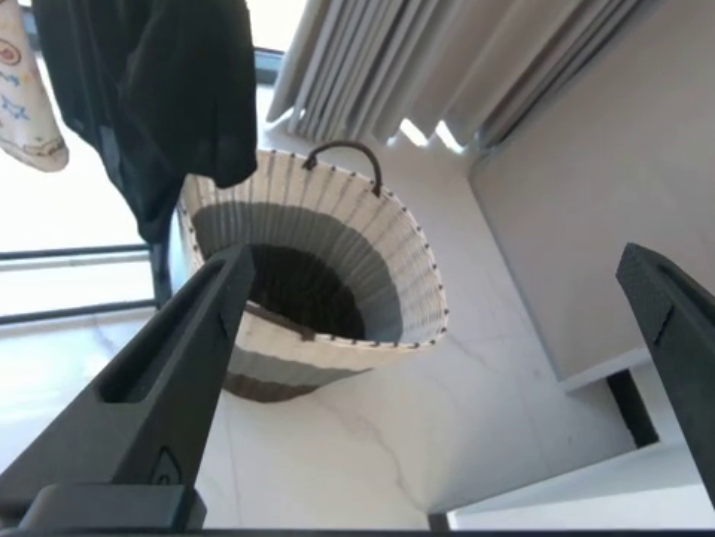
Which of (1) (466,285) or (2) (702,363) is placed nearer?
(2) (702,363)

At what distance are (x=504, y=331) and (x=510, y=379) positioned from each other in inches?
5.45

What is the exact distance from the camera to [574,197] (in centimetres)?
126.0

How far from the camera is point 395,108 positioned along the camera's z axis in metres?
1.306

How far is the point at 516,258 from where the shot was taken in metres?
1.449

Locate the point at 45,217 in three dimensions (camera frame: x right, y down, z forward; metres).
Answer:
(-0.658, -0.109, 1.064)

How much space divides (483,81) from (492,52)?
0.327 ft

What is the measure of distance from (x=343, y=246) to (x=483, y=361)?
1.970 ft

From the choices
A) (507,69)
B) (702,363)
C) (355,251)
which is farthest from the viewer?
(507,69)

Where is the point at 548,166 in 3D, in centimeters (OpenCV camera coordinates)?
(54.8, -29.0, 132.7)

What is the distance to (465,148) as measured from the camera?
5.384 ft

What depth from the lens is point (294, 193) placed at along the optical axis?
0.871 metres

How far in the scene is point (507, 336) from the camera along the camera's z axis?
1.370m

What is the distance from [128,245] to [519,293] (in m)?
1.073

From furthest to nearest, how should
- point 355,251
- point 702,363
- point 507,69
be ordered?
point 507,69 → point 355,251 → point 702,363

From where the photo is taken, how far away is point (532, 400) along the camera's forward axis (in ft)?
4.320

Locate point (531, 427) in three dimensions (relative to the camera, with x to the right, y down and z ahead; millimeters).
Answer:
(483, 441, 1290)

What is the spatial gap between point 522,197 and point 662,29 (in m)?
0.542

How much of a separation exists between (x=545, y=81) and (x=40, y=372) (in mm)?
1407

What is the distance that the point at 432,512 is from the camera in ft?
3.700

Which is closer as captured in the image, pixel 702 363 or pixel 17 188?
pixel 702 363

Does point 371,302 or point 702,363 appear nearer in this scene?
point 702,363

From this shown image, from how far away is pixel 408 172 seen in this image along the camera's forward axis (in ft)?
5.004
